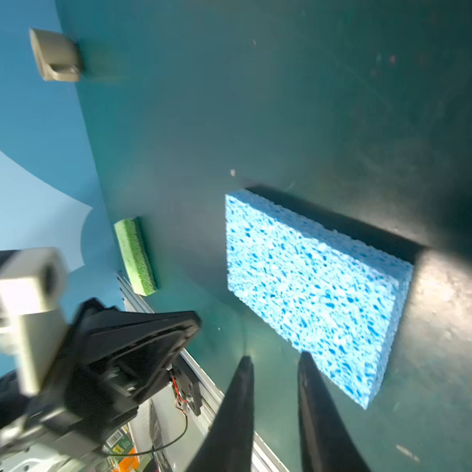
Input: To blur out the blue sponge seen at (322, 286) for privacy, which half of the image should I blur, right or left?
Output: right
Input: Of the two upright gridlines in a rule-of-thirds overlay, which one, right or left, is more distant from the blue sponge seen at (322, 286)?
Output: left
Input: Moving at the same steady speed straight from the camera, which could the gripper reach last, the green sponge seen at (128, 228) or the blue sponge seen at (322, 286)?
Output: the green sponge
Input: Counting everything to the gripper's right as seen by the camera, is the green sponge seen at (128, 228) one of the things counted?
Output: no
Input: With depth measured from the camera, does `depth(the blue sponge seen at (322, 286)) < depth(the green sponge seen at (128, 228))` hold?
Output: yes
